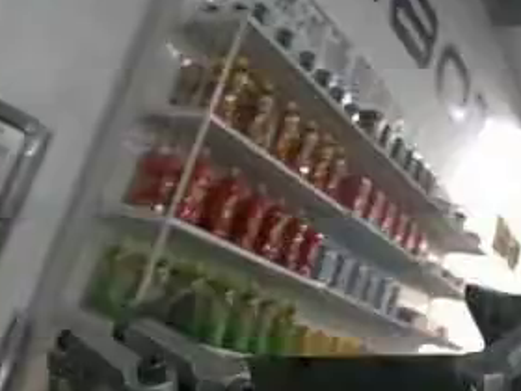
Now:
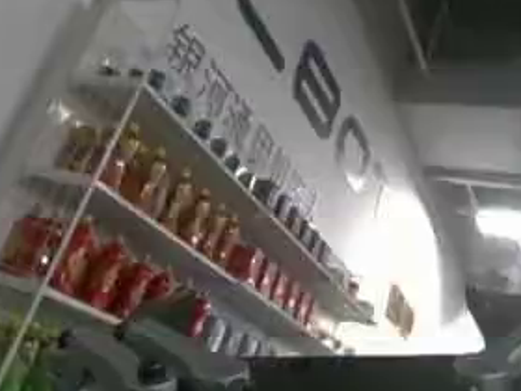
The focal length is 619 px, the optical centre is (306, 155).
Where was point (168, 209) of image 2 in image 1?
[278, 142]
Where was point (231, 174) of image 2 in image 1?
[336, 105]
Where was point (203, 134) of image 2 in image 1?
[308, 66]
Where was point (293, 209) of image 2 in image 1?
[397, 140]
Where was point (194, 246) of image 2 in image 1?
[304, 177]
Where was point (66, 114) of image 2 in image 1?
[175, 53]
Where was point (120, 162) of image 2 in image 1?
[229, 97]
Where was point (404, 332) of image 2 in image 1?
[512, 263]
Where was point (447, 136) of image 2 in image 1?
out of view
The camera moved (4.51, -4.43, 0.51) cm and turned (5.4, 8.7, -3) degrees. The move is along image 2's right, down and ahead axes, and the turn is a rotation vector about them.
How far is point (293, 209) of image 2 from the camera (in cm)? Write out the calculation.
In image 1: (397, 140)
Lens distortion: small
Corrected for the turn = (397, 140) rotated by (-5.4, -8.7, 3) degrees = (302, 201)
Disparity in x = 302 - 293 = 9 px, too small to triangulate
Depth by eye ≈ 297.0 cm
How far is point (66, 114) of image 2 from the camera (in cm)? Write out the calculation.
In image 1: (175, 53)
Lens distortion: small
Corrected for the turn = (175, 53) rotated by (-5.4, -8.7, 3) degrees = (79, 100)
Disparity in y = 100 - 114 = -14 px
Pixels from centre = 100 - 155 = -55 px
Depth = (focal length * move down - pixels from centre * move ahead) / disparity = (619 * (-4.43) - (-55) * 0.51) / (-14) = (-2742.17 - (-28.05)) / (-14) = -2714.12 / (-14) = 193.9 cm
